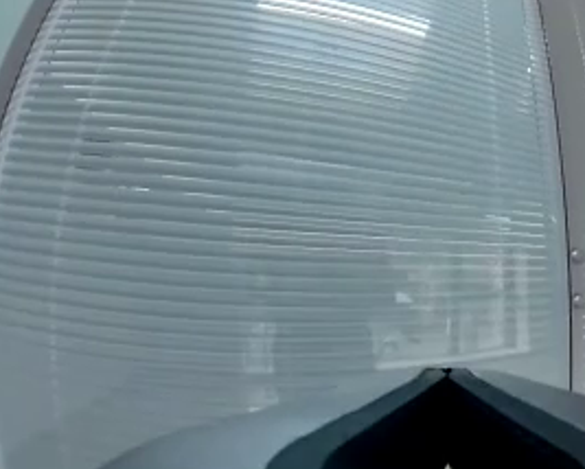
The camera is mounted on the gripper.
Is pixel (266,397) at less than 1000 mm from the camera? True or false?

True.

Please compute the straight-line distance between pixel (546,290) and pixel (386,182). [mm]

~368 mm.

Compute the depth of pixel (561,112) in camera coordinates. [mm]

~525 mm.

